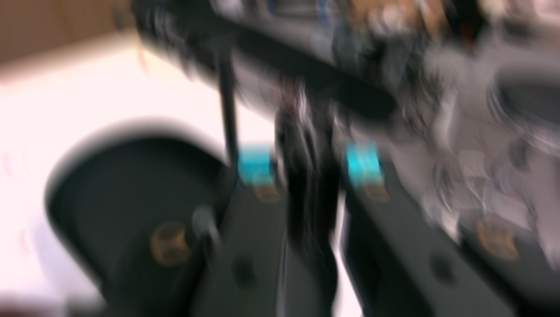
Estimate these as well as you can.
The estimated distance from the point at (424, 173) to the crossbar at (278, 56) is 4.2 feet.
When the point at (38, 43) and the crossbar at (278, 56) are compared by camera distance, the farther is the point at (38, 43).
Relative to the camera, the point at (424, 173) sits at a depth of 4.2 feet.
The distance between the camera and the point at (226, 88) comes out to 0.7 feet.
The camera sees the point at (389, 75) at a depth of 5.0 feet.
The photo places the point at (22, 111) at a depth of 1.3 feet.
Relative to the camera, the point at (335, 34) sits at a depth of 7.6 feet.
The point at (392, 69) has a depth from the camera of 4.9 feet.
